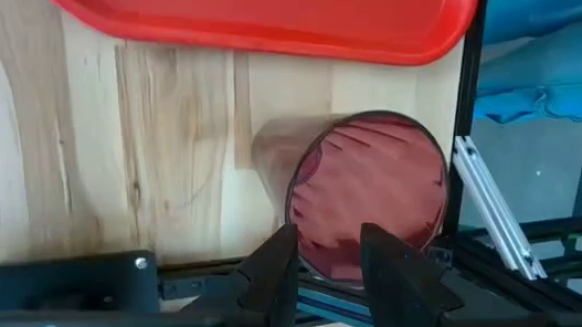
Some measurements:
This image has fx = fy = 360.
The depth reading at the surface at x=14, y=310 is two hundred fifty-five millimetres.
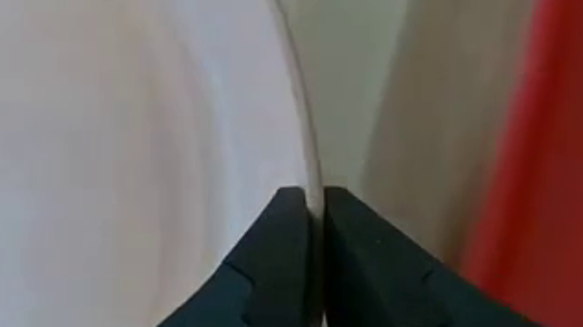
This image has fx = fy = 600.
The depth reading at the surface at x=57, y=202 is one hundred forty-two millimetres.
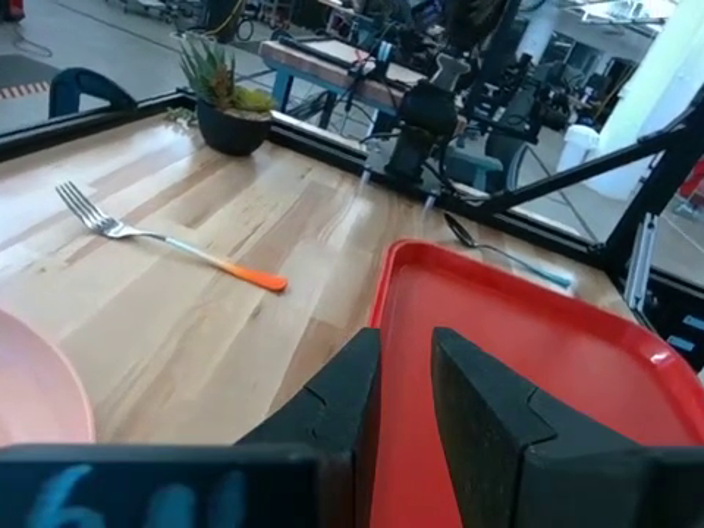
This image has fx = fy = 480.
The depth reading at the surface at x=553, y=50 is four thousand two hundred thirty-seven millimetres.
